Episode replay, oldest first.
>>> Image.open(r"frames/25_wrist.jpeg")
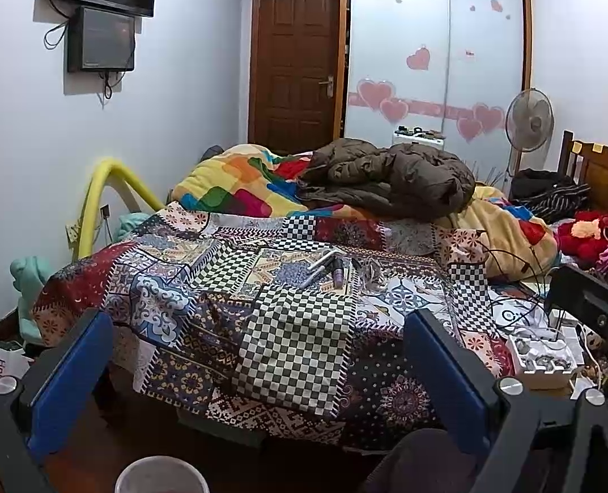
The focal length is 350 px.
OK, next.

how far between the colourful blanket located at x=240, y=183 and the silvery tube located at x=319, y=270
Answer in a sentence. As the crow flies, the colourful blanket located at x=240, y=183 to the silvery tube located at x=319, y=270 is 54.5 cm.
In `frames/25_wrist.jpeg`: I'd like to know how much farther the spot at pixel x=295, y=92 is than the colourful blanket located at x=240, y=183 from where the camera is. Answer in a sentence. The additional distance from the camera to the spot at pixel x=295, y=92, beyond the colourful blanket located at x=240, y=183, is 186.5 cm.
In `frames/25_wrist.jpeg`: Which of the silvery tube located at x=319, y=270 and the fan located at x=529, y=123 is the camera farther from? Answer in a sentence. Of the two, the silvery tube located at x=319, y=270 and the fan located at x=529, y=123, the farther is the fan.
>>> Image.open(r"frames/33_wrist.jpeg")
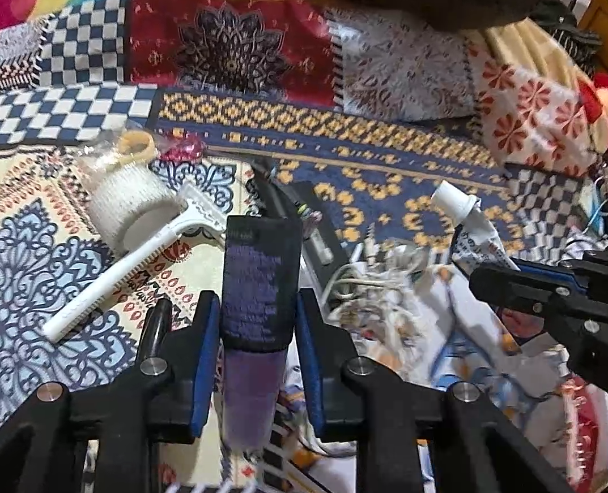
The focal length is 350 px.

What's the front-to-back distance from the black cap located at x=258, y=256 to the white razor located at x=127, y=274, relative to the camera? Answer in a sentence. Compared with the black cap located at x=258, y=256, the white razor located at x=127, y=274 is farther from the lens by 3.1 cm.
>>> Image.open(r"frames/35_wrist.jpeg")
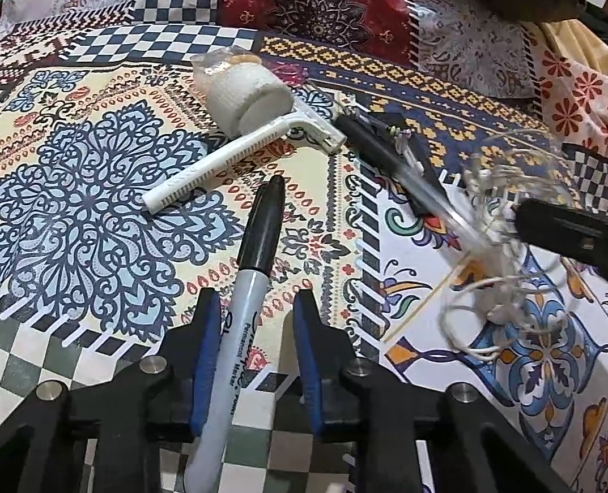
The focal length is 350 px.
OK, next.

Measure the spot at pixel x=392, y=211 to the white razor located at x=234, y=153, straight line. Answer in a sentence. The spot at pixel x=392, y=211 and the white razor located at x=234, y=153 sit about 7.9 cm from each other.
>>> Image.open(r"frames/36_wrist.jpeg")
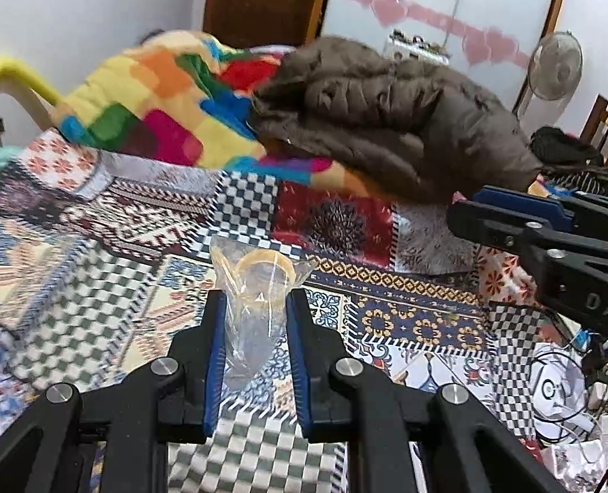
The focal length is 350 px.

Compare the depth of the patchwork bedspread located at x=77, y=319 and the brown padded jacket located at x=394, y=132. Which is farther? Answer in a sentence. Of the patchwork bedspread located at x=77, y=319 and the brown padded jacket located at x=394, y=132, the one with the larger depth is the brown padded jacket.
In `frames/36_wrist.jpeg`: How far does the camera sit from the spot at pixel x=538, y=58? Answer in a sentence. Looking through the camera, the spot at pixel x=538, y=58 is about 126.5 cm away.
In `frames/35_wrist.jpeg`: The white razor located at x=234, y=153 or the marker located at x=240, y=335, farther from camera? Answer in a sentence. Of the white razor located at x=234, y=153 and the marker located at x=240, y=335, the more distant from the viewpoint is the white razor.
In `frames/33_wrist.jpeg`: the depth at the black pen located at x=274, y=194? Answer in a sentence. The distance between the lens and the black pen located at x=274, y=194 is 18.6 cm.
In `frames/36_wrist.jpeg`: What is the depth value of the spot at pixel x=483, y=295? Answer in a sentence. The image puts the spot at pixel x=483, y=295 at a depth of 53.3 cm.
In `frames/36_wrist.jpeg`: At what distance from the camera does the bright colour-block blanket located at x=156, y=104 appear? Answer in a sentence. From where the picture was taken, the bright colour-block blanket located at x=156, y=104 is about 58.9 cm away.
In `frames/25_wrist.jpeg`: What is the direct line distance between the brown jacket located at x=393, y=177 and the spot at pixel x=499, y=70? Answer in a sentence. Measured in 3D, the distance from the brown jacket located at x=393, y=177 to the spot at pixel x=499, y=70 is 207.1 cm.
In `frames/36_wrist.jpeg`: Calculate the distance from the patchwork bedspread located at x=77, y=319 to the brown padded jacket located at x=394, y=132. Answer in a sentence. distance from the patchwork bedspread located at x=77, y=319 to the brown padded jacket located at x=394, y=132 is roughly 51.3 cm
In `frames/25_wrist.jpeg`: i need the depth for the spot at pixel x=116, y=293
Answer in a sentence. The range from the camera to the spot at pixel x=116, y=293 is 60.4 cm.
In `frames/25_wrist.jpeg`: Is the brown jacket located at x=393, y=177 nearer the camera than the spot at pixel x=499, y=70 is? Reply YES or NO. YES.
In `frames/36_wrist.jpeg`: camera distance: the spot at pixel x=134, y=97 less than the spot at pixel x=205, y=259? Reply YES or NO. NO.
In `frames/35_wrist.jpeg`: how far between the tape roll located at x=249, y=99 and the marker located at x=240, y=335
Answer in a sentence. Between the tape roll located at x=249, y=99 and the marker located at x=240, y=335, the distance is 9.7 cm.
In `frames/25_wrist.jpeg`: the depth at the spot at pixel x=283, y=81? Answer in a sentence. The spot at pixel x=283, y=81 is at a depth of 299.4 cm.
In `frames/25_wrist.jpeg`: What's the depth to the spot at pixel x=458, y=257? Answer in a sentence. By my estimate, the spot at pixel x=458, y=257 is 86.9 cm from the camera.
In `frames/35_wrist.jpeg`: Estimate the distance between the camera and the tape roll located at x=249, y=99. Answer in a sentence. The tape roll located at x=249, y=99 is at a depth of 13.8 cm.
